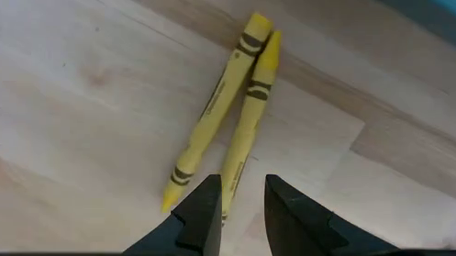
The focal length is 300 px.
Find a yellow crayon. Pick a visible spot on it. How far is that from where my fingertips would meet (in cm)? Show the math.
Where the fingertips would meet: at (248, 192), depth ≈ 10.9 cm
Yellow crayon: at (257, 29), depth ≈ 11.3 cm
Forward = object depth - fingertip depth = 11.3 - 10.9 = 0.4 cm
Right of the fingertips ≈ 0.4 cm
Down from the fingertips ≈ -6.1 cm
Straight-line distance = √(forward² + right² + down²) = √(0.4² + 0.4² + (-6.1)²) = 6.1 cm
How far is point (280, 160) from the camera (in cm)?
13.4
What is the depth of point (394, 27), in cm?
11.5
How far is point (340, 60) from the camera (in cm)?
12.0
